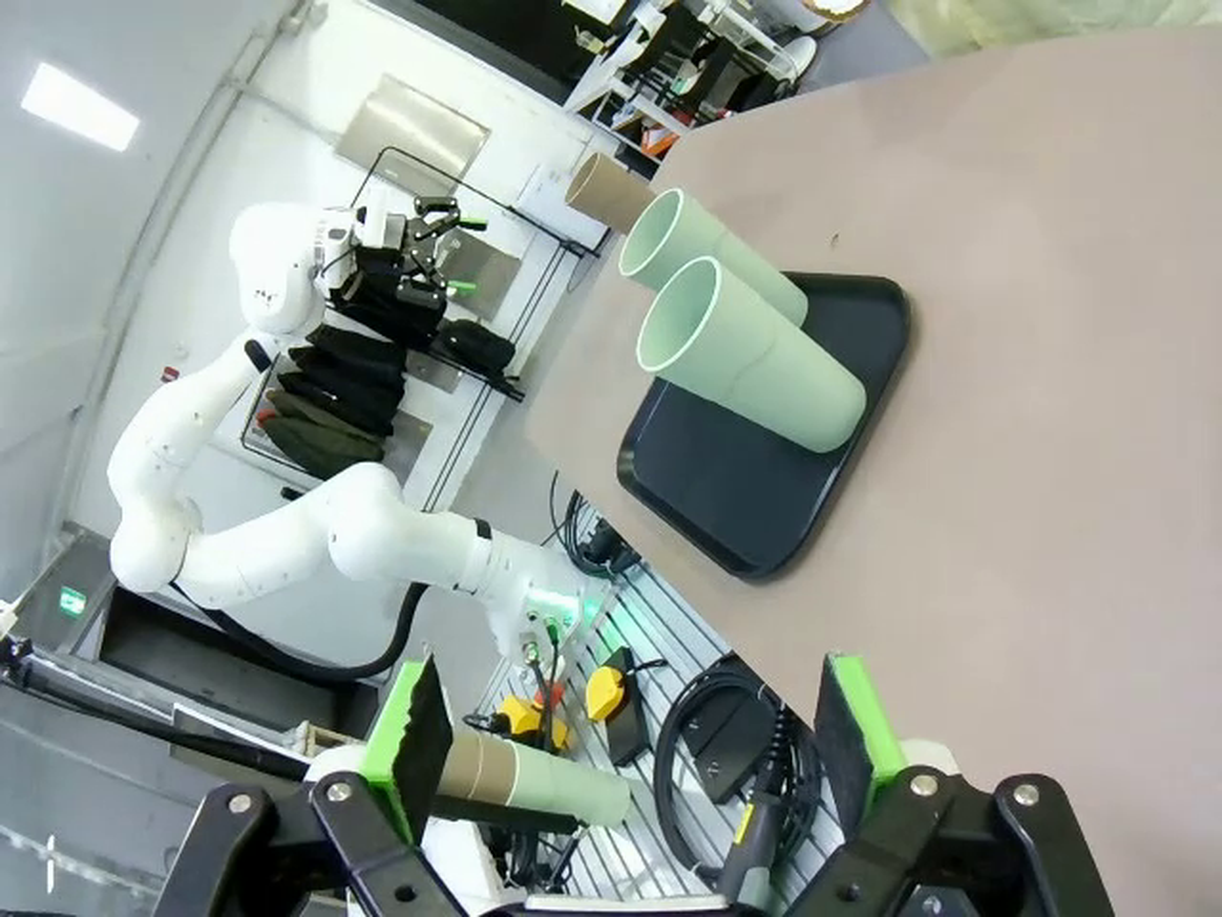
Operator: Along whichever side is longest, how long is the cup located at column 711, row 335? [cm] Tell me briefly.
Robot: Probably 17.1 cm.
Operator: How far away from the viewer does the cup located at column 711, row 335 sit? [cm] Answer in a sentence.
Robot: The camera is 41.7 cm from the cup located at column 711, row 335.
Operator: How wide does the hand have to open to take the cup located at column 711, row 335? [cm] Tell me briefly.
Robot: Close to 7.1 cm.
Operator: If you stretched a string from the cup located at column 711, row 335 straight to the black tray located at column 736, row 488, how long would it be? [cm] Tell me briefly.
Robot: Approximately 20.7 cm.
